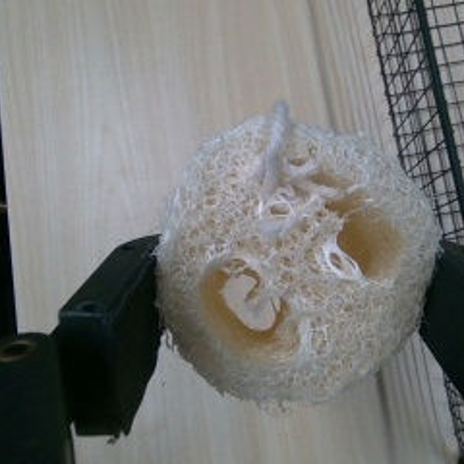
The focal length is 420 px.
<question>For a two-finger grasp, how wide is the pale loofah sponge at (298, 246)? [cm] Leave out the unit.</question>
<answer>5.0</answer>
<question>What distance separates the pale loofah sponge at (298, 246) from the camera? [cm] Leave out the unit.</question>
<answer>7.3</answer>
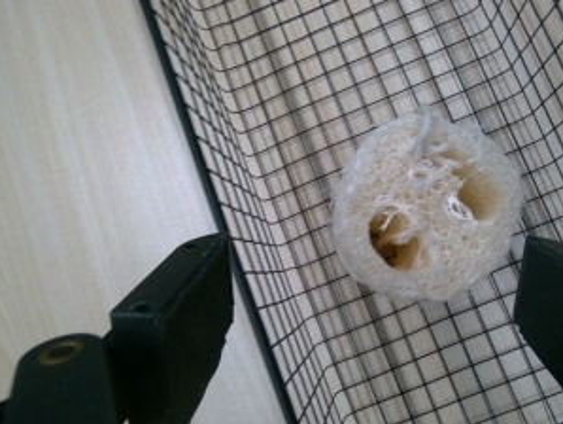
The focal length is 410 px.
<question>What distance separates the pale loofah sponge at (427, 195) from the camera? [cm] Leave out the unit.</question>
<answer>13.3</answer>
